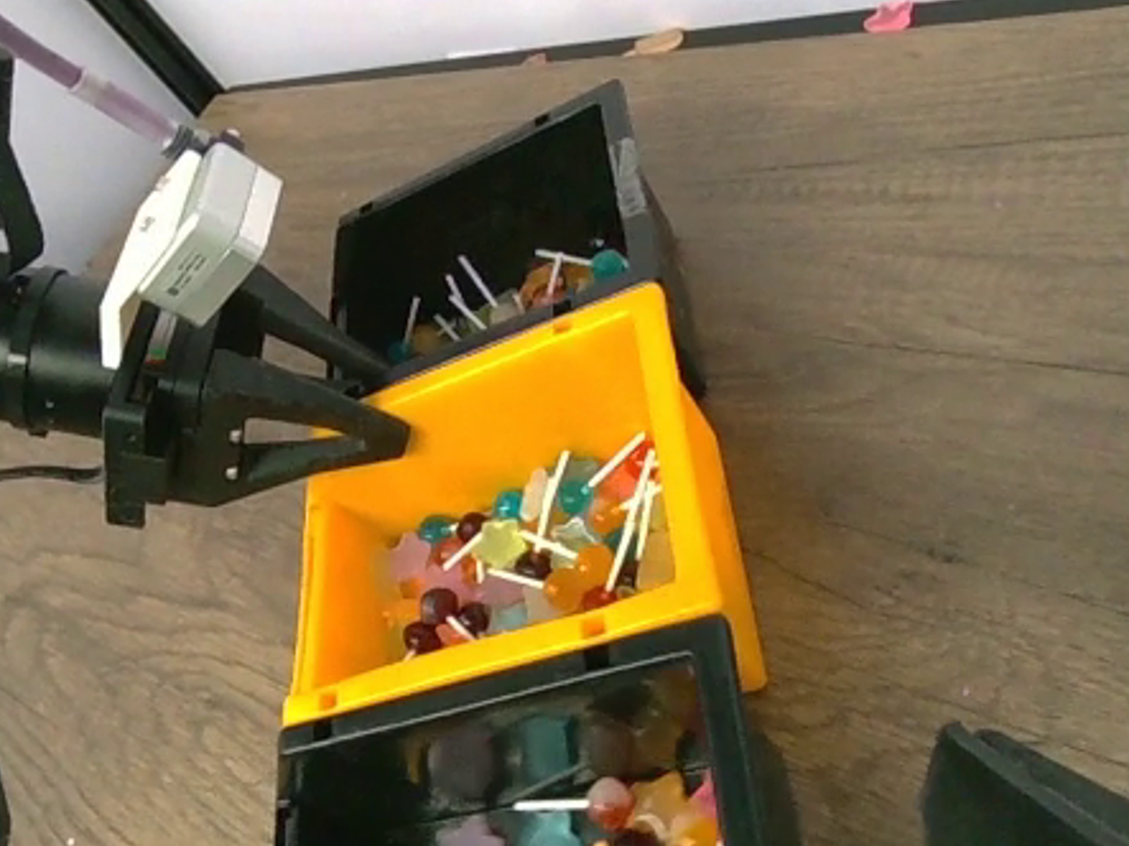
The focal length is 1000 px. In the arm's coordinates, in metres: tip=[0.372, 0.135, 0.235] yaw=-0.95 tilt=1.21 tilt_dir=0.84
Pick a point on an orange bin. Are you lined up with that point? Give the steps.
Orange bin: at (584, 380)
Where the gripper would land if lowered vertically: below the picture
Error right in the picture ≈ -0.042 m
Error up in the picture ≈ 0.205 m
Picture right, in the arm's axes = (cos(yaw), sin(yaw)) = (cos(-0.95), sin(-0.95)) = (0.582, -0.813)
Picture up, in the arm's axes = (-sin(yaw), cos(yaw)) = (0.813, 0.582)
Move = error right × picture right + error up × picture up = -0.042 × (0.582, -0.813) + 0.205 × (0.813, 0.582) = (0.142, 0.153) m
Goal = tip + move = (0.372, 0.135) + (0.142, 0.153) = (0.514, 0.288) m
Length of the move = √(0.142² + 0.153²) = 0.209 m
Lined up (within 0.02 m)? 0.209 ≥ 0.02, so no
